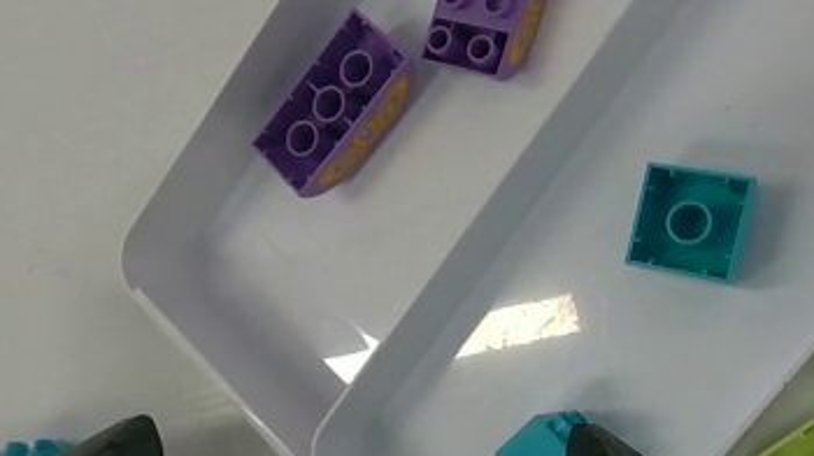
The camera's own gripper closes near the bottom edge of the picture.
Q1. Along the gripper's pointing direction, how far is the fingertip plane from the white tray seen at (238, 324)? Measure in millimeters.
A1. 152 mm

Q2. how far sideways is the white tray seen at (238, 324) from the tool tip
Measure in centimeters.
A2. 6 cm to the left

